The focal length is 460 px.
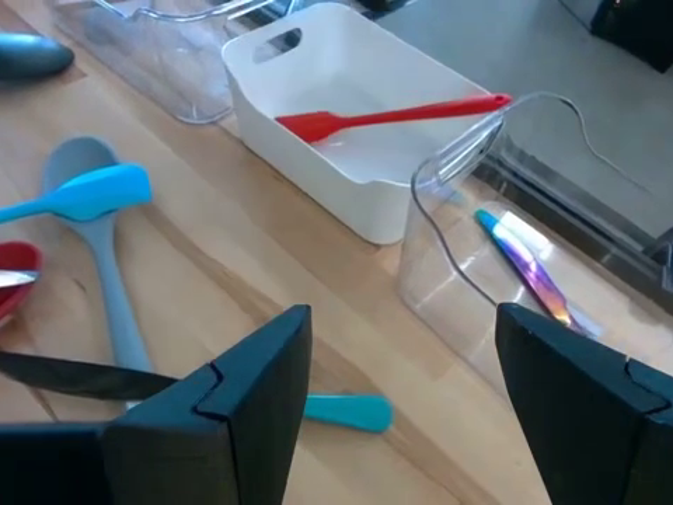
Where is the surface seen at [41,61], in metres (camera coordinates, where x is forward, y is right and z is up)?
(0.417, -0.258, 0.168)

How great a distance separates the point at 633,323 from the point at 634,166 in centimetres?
175.8

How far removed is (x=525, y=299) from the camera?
345 millimetres

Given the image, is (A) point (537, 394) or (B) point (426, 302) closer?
(A) point (537, 394)

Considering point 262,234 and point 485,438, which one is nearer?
point 485,438

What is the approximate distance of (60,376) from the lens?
269mm

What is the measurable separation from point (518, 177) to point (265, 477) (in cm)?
37.6

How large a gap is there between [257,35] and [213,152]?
0.335 ft

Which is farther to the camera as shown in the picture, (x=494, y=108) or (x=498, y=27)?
(x=498, y=27)

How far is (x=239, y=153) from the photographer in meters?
0.403

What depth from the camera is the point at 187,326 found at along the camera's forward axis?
31.1cm

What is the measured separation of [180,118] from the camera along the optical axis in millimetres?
418

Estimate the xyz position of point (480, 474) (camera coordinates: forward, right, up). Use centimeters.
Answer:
(27.3, 8.8, -13.6)

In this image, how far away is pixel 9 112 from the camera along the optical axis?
40.3cm

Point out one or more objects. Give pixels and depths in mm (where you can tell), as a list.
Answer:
- purple-handled utensil [526, 260]: 360 mm
- teal handle [354, 411]: 282 mm
- clear tray [485, 267]
- grey spoon [117, 288]: 307 mm

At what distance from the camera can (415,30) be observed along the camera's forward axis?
83.46 inches

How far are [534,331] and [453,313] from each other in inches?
10.03

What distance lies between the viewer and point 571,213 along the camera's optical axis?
1.247 feet
